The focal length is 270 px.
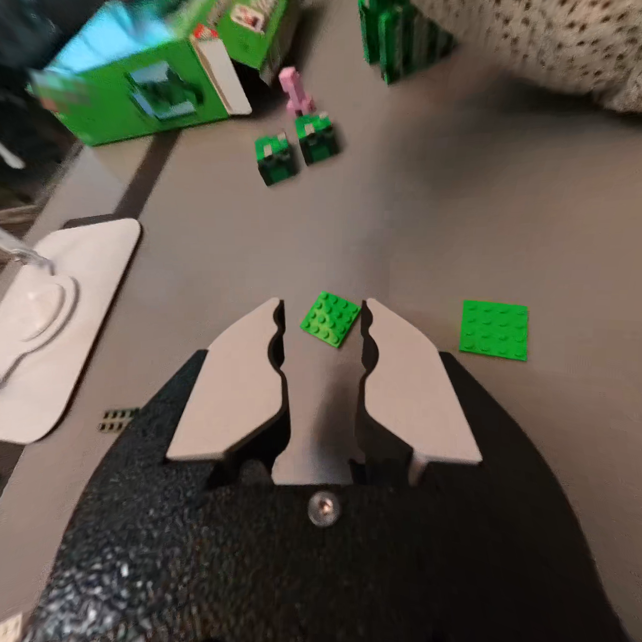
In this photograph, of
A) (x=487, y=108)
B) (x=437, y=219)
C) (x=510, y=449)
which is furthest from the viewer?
(x=487, y=108)

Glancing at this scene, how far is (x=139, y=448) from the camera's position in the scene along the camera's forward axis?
63 millimetres

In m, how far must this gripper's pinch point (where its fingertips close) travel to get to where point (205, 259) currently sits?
0.154

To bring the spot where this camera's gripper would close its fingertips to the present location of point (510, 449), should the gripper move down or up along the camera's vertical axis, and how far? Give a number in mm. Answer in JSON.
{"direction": "down", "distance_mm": 40}

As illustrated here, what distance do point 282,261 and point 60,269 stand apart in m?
0.267

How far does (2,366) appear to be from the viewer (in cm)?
25.2

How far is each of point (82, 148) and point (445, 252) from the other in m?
0.559

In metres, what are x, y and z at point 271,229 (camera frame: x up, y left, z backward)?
(0.080, 0.044, -0.237)

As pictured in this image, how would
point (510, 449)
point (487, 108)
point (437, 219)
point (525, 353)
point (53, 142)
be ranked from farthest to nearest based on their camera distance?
1. point (53, 142)
2. point (487, 108)
3. point (437, 219)
4. point (525, 353)
5. point (510, 449)

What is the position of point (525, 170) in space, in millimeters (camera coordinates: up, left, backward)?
(106, -144, -190)

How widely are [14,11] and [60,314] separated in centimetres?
354.3

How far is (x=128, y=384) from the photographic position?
0.701 feet

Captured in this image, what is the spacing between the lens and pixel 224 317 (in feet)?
0.701

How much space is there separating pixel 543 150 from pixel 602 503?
0.217 m

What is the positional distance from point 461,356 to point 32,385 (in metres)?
0.345

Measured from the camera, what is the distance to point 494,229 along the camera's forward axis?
0.179m

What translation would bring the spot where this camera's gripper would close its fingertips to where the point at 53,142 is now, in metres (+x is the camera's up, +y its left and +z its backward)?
(1.409, 2.125, -1.993)

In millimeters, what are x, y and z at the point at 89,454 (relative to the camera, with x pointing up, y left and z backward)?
(-98, 170, -198)

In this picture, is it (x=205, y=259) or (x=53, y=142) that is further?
(x=53, y=142)

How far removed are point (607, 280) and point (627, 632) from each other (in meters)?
0.154

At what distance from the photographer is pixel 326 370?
0.174 m

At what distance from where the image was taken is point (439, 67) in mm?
259

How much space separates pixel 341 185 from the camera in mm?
234

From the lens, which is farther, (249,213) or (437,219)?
(249,213)

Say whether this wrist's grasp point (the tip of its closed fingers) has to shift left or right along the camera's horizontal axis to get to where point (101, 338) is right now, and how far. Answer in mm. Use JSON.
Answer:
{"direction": "left", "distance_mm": 198}

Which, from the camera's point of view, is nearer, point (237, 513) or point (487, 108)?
point (237, 513)

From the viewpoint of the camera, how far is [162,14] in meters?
0.310
